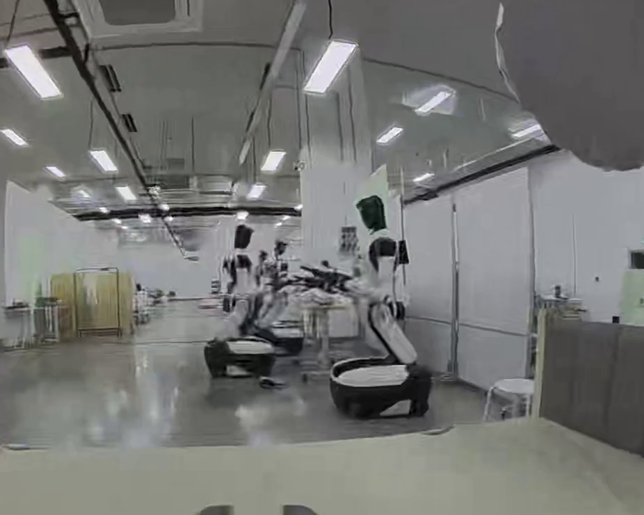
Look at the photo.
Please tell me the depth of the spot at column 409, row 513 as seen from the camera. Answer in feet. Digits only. 2.1
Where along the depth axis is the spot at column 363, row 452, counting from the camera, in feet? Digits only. 3.2
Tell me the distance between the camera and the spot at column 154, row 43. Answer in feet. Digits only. 18.4
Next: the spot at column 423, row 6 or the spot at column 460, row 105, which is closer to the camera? spot at column 423, row 6
